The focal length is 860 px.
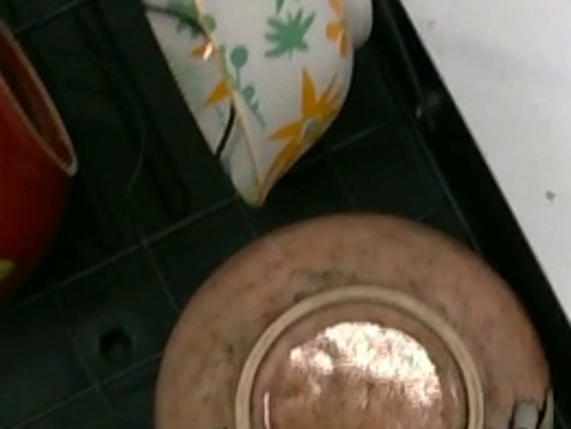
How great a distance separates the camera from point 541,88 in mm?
370

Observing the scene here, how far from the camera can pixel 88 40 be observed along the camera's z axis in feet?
1.16

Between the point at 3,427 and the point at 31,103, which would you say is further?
the point at 3,427

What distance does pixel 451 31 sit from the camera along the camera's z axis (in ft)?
1.24

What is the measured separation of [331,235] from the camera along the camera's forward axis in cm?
25.5

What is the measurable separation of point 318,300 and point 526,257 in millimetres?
72

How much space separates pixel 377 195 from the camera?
12.80 inches

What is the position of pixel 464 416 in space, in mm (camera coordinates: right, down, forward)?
(48, 54, 224)

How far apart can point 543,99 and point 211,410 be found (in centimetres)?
21.3

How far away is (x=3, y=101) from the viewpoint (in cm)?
24.3

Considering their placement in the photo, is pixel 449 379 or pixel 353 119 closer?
pixel 449 379

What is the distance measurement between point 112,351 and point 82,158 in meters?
0.07

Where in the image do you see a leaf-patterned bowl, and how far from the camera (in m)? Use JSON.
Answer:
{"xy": [241, 7], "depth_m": 0.228}

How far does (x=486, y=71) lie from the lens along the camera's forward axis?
373 millimetres

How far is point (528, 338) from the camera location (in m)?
0.24

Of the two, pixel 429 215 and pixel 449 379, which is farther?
pixel 429 215

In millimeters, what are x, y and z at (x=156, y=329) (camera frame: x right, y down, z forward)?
(-48, 44, 330)

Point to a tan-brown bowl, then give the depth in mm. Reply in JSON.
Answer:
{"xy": [362, 403], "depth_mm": 227}
